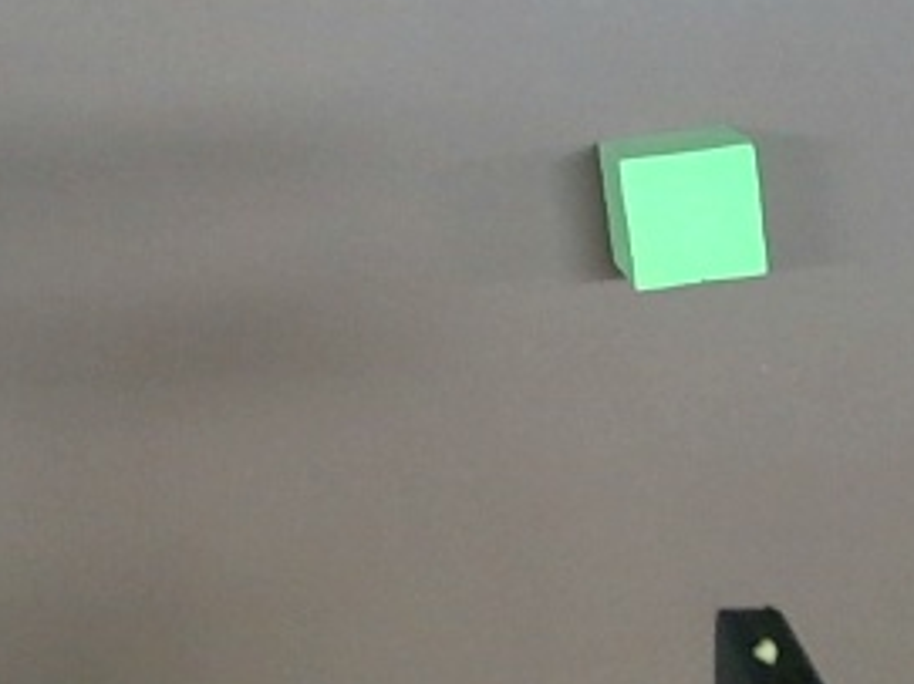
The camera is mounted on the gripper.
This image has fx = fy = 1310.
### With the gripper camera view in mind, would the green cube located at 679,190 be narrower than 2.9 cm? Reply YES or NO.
NO.

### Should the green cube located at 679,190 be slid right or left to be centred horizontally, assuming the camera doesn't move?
Left.

